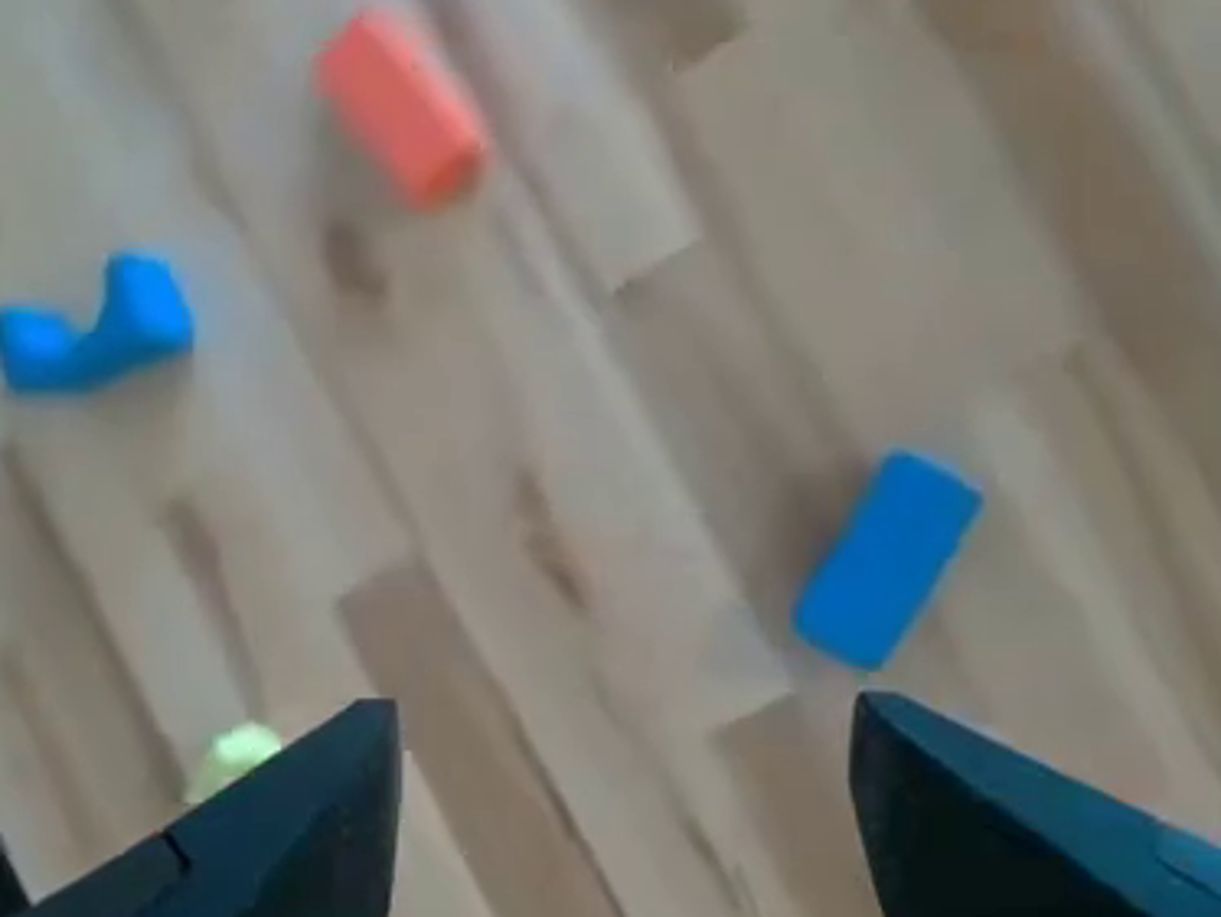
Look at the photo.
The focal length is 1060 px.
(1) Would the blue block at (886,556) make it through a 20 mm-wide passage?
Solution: No
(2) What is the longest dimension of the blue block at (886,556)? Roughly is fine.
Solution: Approx. 66 mm
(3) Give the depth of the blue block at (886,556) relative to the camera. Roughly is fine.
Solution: Approx. 314 mm
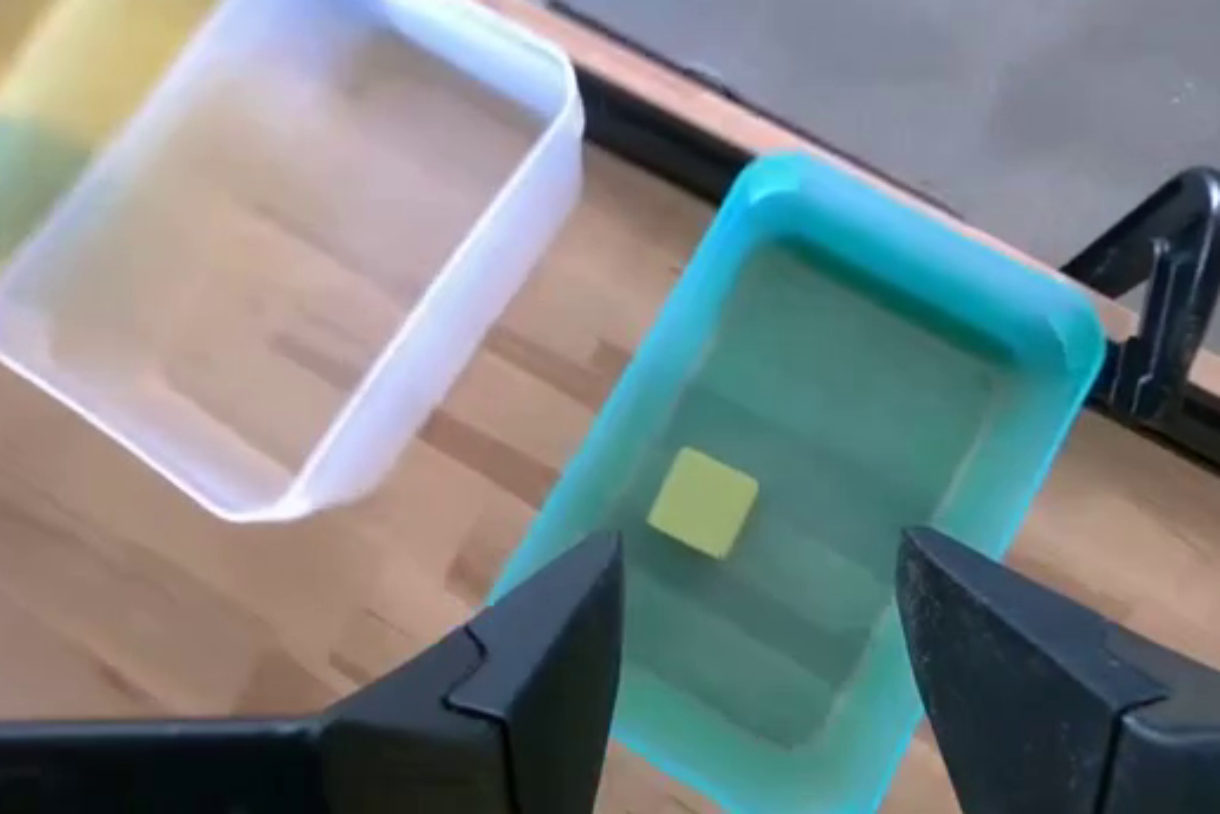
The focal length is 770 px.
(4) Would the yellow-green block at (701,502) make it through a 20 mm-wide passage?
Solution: No
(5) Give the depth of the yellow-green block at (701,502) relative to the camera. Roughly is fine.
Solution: Approx. 266 mm
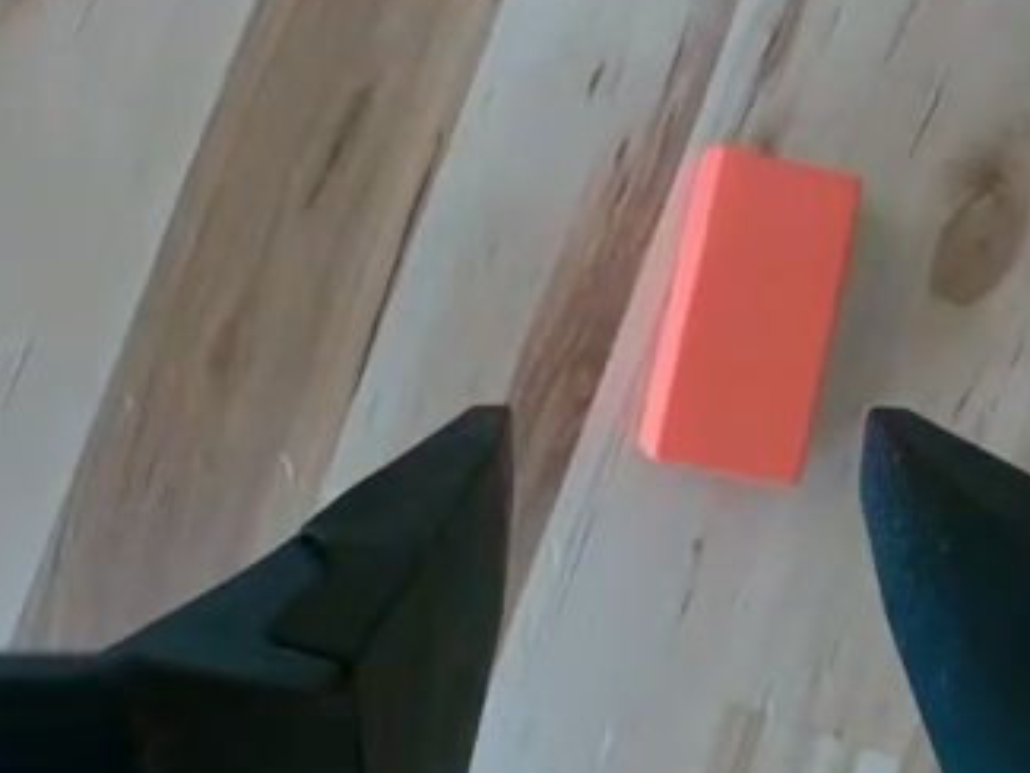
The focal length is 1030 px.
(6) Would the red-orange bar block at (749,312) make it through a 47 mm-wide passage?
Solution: Yes
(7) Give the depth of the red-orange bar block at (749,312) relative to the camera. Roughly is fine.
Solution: Approx. 192 mm
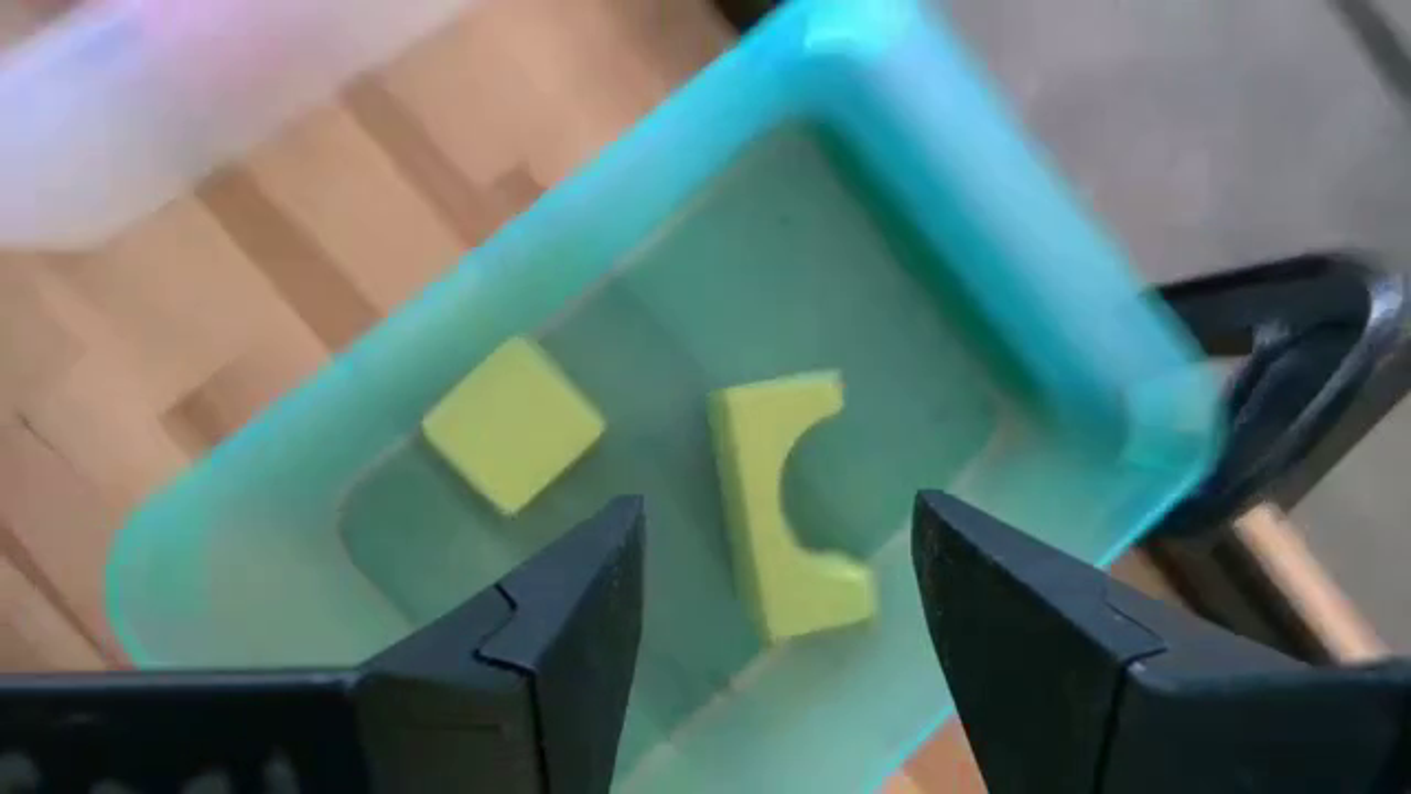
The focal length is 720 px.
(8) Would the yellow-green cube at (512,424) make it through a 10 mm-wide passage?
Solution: No
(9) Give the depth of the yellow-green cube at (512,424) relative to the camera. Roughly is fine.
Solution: Approx. 161 mm
